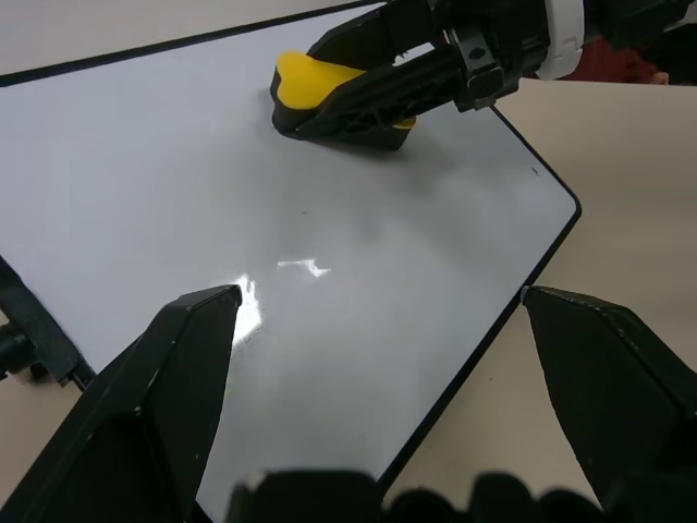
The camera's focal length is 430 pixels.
Query: Find the distance between the spot at pixel x=443, y=95 and the camera. Answer in mm. A rough figure will do. Say it as you would aloud.
Result: One hundred eighty-one millimetres
Query: Estimate how far from the lens the spot at pixel x=289, y=146 is. Answer in mm. A rough figure will do. Say it as you would aloud.
Result: Two hundred eight millimetres
Query: I'd like the distance from the camera to the spot at pixel x=225, y=98. Answer in mm. A rough figure will do. Say it as you would aloud.
Result: Two hundred four millimetres
Query: Tell me how far into the scene the spot at pixel x=404, y=400 sits, measured from the camera. Answer in mm. A rough figure will do. Say it as you would aloud.
Result: One hundred seventy-one millimetres
Query: Depth to the spot at pixel x=277, y=271, please. Answer in mm. A rough figure will do. Say it as you would aloud.
Result: One hundred seventy-four millimetres
